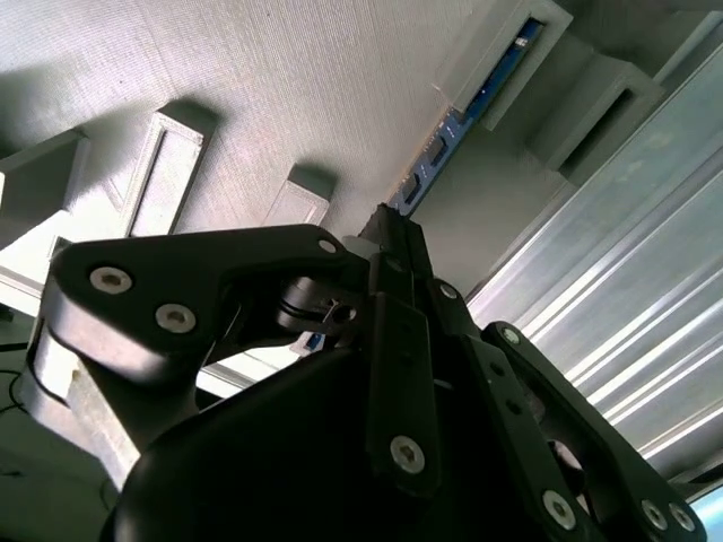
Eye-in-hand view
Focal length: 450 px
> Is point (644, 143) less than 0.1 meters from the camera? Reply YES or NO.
NO
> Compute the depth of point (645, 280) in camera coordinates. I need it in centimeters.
19.5
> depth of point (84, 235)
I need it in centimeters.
18.2
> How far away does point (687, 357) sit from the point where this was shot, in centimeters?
21.9
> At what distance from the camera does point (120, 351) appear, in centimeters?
6.9
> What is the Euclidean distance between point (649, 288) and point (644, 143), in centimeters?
6.9
